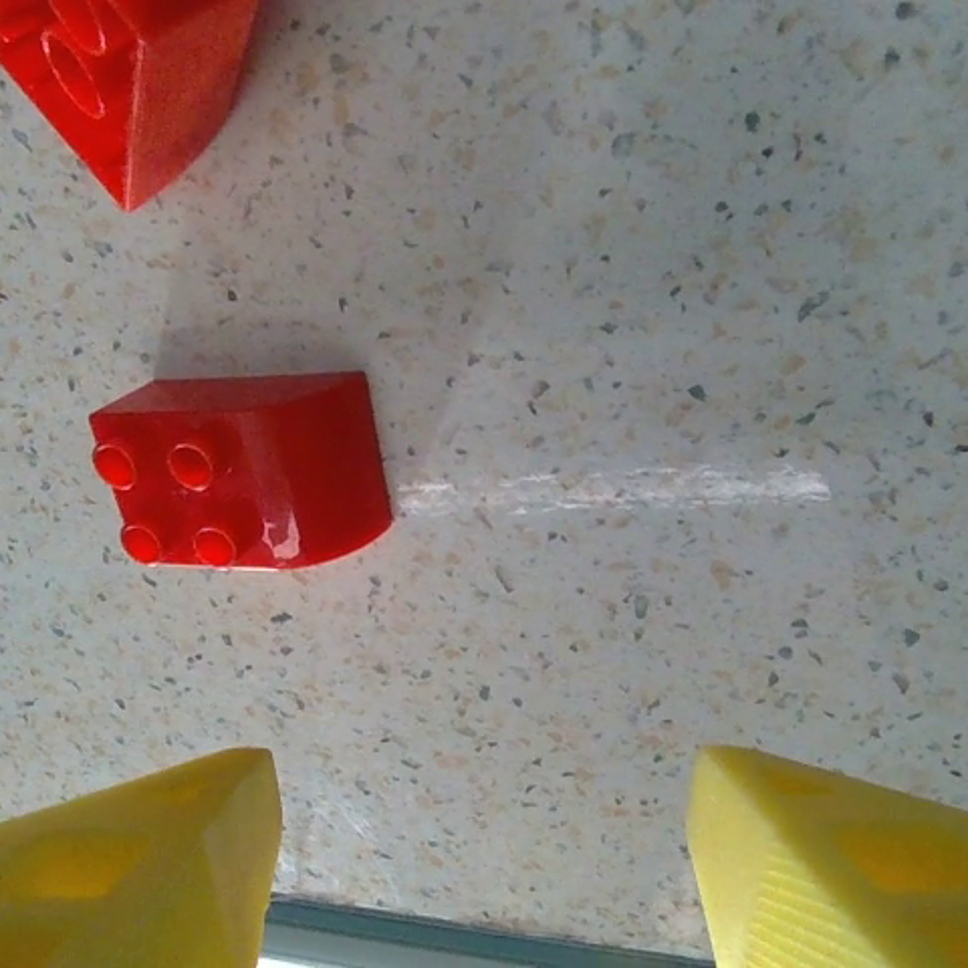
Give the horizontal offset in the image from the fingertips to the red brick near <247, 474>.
4.0 centimetres to the left.
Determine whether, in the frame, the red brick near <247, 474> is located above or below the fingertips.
Above.
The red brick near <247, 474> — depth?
13.7 centimetres.
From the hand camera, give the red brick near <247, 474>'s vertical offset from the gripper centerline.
1.4 centimetres up.
